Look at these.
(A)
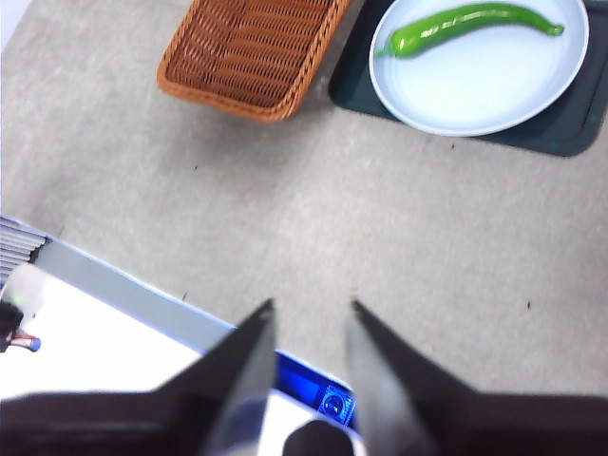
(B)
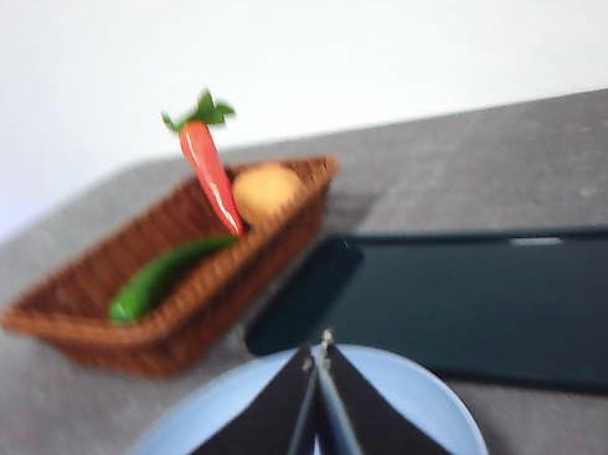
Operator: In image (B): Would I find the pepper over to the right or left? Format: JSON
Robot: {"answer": "left"}
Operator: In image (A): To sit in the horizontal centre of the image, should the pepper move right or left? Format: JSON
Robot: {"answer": "left"}
